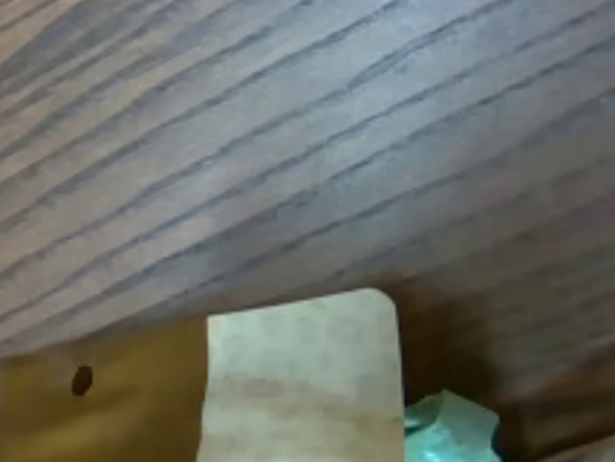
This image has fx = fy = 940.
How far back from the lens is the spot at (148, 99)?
~22.9 cm
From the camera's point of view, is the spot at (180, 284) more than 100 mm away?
Yes
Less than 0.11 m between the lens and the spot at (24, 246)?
No
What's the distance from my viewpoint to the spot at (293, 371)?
~19.8 cm
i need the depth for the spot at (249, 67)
~22.5 cm
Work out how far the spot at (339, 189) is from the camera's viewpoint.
~22.5 cm
